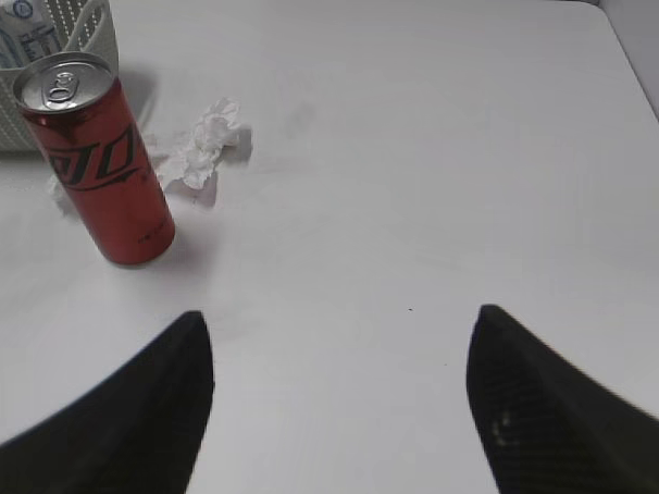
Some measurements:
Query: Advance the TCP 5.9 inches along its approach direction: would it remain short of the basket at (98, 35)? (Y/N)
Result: Y
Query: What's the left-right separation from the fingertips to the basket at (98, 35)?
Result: About 7.3 inches to the left, I think.
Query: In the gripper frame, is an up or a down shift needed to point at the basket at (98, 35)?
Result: It's up in the gripper's frame.
